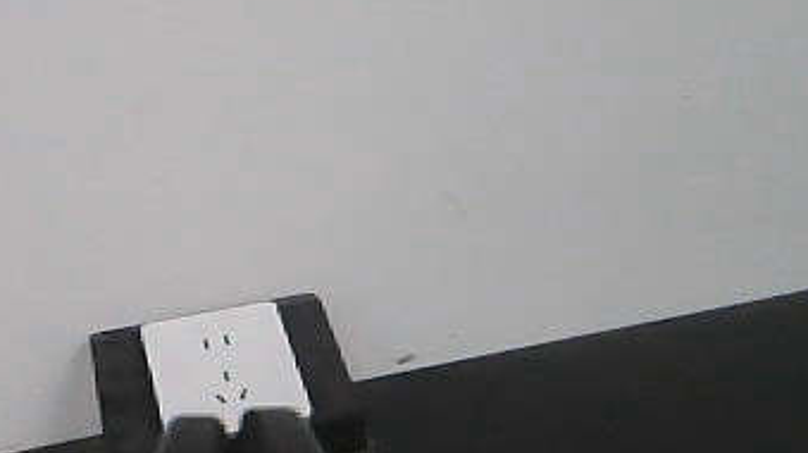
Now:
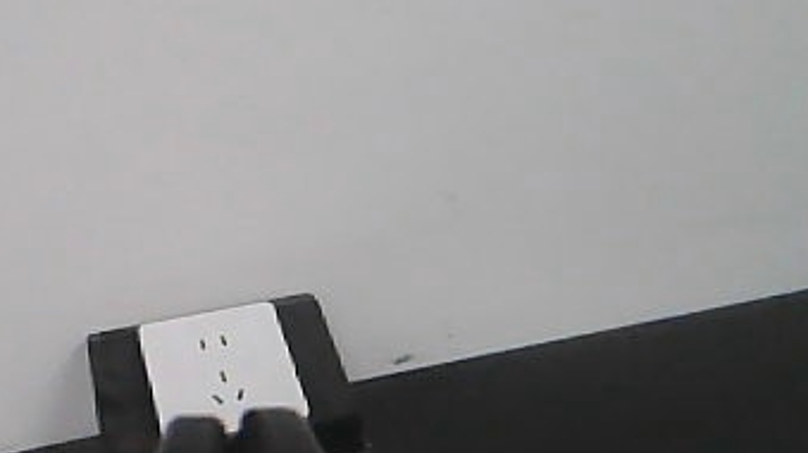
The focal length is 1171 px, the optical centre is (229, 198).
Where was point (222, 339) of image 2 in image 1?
[226, 339]
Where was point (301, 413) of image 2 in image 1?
[302, 413]
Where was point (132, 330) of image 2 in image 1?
[134, 329]
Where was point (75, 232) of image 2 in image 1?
[76, 231]
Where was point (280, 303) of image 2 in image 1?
[282, 303]
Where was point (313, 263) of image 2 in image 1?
[314, 264]
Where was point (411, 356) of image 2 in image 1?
[413, 355]
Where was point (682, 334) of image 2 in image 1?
[684, 335]
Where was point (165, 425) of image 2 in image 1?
[166, 424]
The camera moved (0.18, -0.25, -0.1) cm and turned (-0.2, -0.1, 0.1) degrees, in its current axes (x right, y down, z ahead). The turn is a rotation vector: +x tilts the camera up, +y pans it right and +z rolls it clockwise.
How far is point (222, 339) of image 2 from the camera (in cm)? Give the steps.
In image 1: (226, 339)
Lens distortion: small
Corrected for the turn = (226, 339) rotated by (0.2, 0.1, -0.1) degrees = (228, 335)
Shift in x = 228 − 222 = 6 px, too small to triangulate
Depth ≈ 70.8 cm
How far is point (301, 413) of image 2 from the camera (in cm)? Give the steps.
In image 1: (302, 413)
Lens distortion: small
Corrected for the turn = (302, 413) rotated by (0.2, 0.1, -0.1) degrees = (304, 409)
Shift in y = 409 − 413 = -4 px, too small to triangulate
Depth ≈ 67.4 cm
